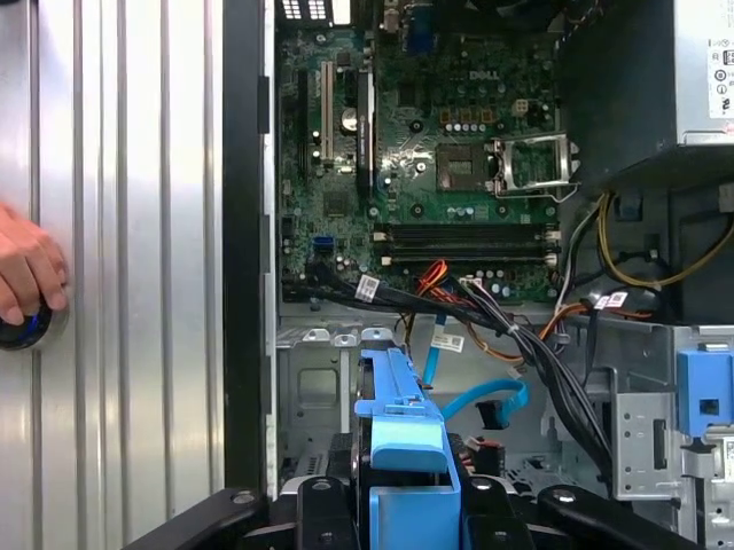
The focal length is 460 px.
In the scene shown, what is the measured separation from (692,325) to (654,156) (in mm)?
108

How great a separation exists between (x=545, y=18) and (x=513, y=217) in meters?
0.154

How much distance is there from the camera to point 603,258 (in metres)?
0.379

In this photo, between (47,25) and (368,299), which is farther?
(47,25)

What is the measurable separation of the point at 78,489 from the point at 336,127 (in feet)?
1.312

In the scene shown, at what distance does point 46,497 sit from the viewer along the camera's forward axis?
16.00 inches

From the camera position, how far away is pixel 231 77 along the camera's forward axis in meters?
0.240

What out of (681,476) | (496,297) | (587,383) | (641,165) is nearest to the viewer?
(681,476)

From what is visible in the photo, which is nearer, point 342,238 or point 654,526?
point 654,526

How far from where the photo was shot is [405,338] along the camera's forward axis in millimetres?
350

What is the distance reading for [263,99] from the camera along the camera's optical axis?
0.244 meters

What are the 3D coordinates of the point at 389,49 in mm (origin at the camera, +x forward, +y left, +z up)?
(402, -22, 205)

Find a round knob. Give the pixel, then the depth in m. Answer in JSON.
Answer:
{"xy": [23, 327], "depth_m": 0.375}

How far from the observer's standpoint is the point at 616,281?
0.376 meters

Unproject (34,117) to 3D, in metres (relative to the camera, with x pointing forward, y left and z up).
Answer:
(0.412, 0.301, 0.149)

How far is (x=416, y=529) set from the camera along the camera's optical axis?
104mm

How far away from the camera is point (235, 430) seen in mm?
237

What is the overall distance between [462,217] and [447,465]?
312mm
